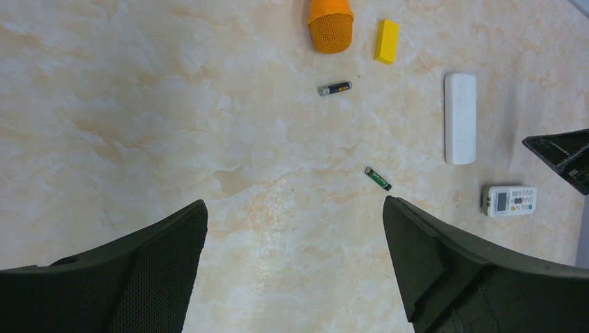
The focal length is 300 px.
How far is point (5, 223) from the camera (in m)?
0.232
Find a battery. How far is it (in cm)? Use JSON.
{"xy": [336, 88], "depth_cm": 35.0}
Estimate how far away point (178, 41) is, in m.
0.281
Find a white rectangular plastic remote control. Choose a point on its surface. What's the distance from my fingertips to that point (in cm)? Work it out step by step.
Where the fingertips would meet: at (299, 205), depth ≈ 14.9 cm
White rectangular plastic remote control: at (508, 200), depth ≈ 48.9 cm
Forward = object depth − fingertip depth = 48.9 − 14.9 = 34.0 cm
Right of the fingertips ≈ 34.3 cm
Down from the fingertips ≈ 3.7 cm
Total distance = √(forward² + right² + down²) = √(34.0² + 34.3² + 3.7²) = 48.4 cm
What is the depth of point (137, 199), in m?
0.272
